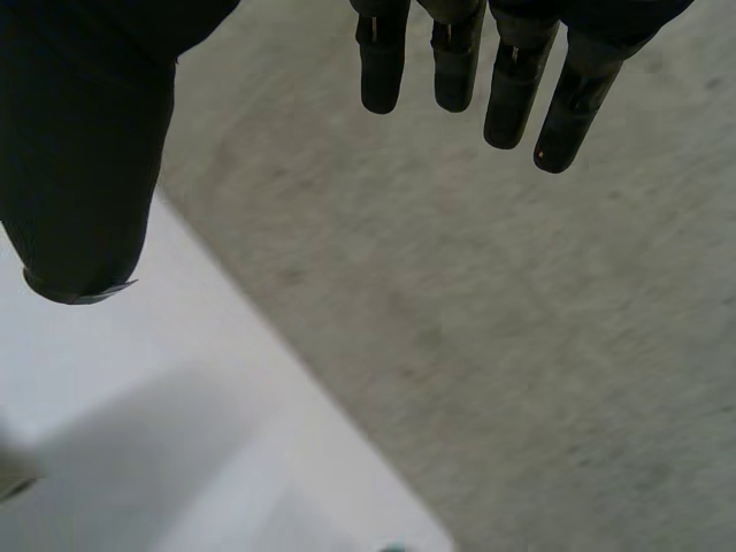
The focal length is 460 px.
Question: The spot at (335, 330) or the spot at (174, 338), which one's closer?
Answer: spot at (174, 338)

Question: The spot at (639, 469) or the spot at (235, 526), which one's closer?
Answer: spot at (235, 526)

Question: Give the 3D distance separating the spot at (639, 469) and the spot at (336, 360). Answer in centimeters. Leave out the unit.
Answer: 41.0

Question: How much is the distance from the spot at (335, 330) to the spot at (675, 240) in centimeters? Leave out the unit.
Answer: 43.0

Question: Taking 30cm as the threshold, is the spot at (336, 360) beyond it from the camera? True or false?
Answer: True

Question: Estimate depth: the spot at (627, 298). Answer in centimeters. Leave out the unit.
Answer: 54.4

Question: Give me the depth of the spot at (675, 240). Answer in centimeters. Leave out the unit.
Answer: 52.7

